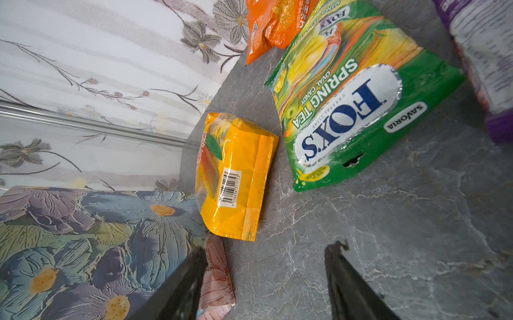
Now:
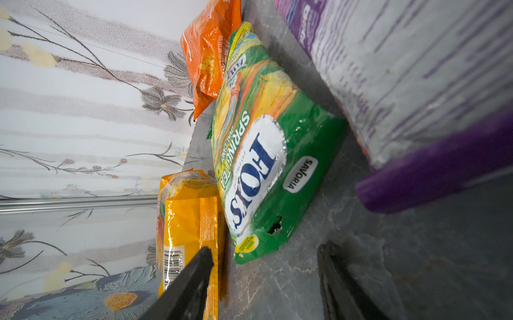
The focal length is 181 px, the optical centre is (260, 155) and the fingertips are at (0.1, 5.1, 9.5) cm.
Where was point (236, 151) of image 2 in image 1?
[330, 93]
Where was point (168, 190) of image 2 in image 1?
[219, 124]
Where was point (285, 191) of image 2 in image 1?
[383, 130]
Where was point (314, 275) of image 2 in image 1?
[380, 199]
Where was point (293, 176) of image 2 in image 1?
[398, 118]
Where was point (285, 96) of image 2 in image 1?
[408, 51]
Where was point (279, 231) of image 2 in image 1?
[353, 165]
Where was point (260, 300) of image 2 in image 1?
[309, 220]
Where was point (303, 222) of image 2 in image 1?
[377, 161]
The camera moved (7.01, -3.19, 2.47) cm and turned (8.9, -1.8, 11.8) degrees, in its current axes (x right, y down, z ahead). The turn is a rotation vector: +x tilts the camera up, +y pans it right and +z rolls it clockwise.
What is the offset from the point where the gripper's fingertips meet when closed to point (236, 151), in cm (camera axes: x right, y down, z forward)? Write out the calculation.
Same point in image 1: (330, 93)
Lens distortion: small
Without the rotation = (330, 93) rotated by (-8.9, 1.8, -11.8) degrees = (322, 109)
Shift in x = 322 − 236 = 86 px
Pixels from centre = 322 − 260 = 62 px
Depth = (focal length × move right − pixels from centre × move ahead) / shift = (181 × 7.01 − 62 × 2.47) / 86 = (1268.81 − 153.14) / 86 = 1115.67 / 86 = 13.0 cm
Right of the camera = (x − centre x) × depth / focal length = (236 − 260) × 13.0 / 181 = -1.7 cm
Down from the camera = (y − centre y) × depth / focal length = (151 − 155) × 13.0 / 181 = -0.3 cm
Offset = (right, down, depth) − fingertips = (-1.7, -0.3, 13.0) − (0.1, 5.1, 9.5) = (-1.8, -5.4, 3.5) cm
Is that point where the fingertips would close? no
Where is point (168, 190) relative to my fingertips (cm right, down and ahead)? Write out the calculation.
Same point in image 1: (219, 124)
Lens distortion: small
Without the rotation = (219, 124) rotated by (-8.9, 1.8, -11.8) degrees = (223, 161)
Shift in x = 223 − 168 = 55 px
Pixels from centre = 223 − 260 = -37 px
Depth = (focal length × move right − pixels from centre × move ahead) / shift = (181 × 7.01 − (-37) × 2.47) / 55 = (1268.81 − (-91.39)) / 55 = 1360.2 / 55 = 24.7 cm
Right of the camera ≈ -12.6 cm
Down from the camera ≈ 4.5 cm
Offset = (right, down, depth) − fingertips = (-12.6, 4.5, 24.7) − (0.1, 5.1, 9.5) = (-12.7, -0.6, 15.2) cm
Is that point where the fingertips would close? no
